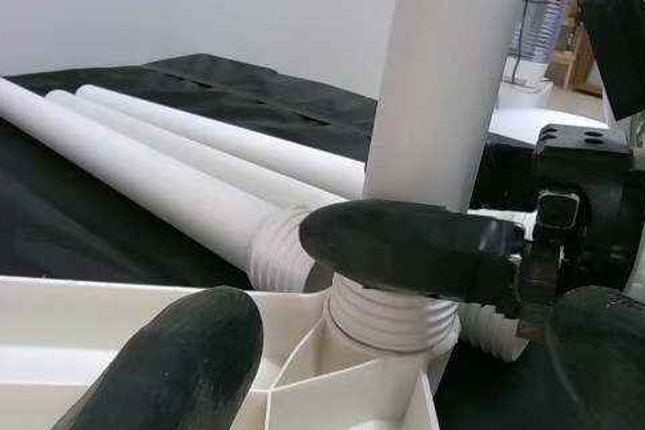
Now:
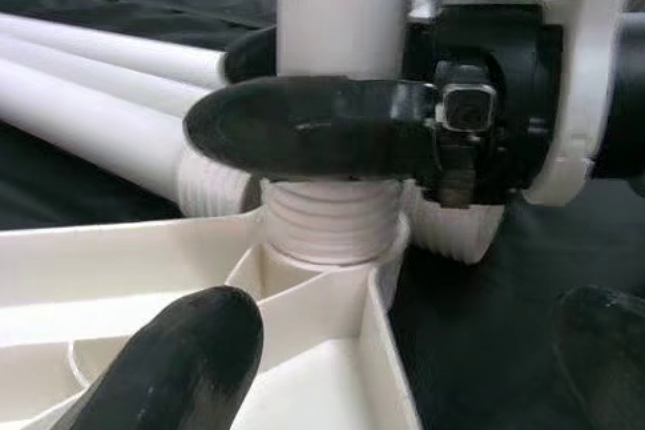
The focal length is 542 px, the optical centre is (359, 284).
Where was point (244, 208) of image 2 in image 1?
[310, 287]
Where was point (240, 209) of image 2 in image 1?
[305, 287]
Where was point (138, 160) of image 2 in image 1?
[219, 231]
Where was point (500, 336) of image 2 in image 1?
out of view
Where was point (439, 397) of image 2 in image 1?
out of view
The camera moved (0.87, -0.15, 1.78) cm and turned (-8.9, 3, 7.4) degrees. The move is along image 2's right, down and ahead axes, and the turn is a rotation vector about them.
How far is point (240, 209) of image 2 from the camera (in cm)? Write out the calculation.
In image 1: (305, 287)
Lens distortion: small
Corrected for the turn = (305, 287) rotated by (8.9, -3, -7.4) degrees = (271, 211)
Shift in x = 271 − 240 = 31 px
Pixels from centre = 271 − 359 = -88 px
Depth = (focal length × move right − pixels from centre × move ahead) / shift = (542 × 0.87 − (-88) × 1.78) / 31 = (471.54 − (-156.64)) / 31 = 628.18 / 31 = 20.3 cm
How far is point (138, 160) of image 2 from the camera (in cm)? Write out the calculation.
In image 1: (219, 231)
Lens distortion: small
Corrected for the turn = (219, 231) rotated by (8.9, -3, -7.4) degrees = (173, 164)
Shift in x = 173 − 138 = 35 px
Pixels from centre = 173 − 359 = -186 px
Depth = (focal length × move right − pixels from centre × move ahead) / shift = (542 × 0.87 − (-186) × 1.78) / 35 = (471.54 − (-331.08)) / 35 = 802.62 / 35 = 22.9 cm
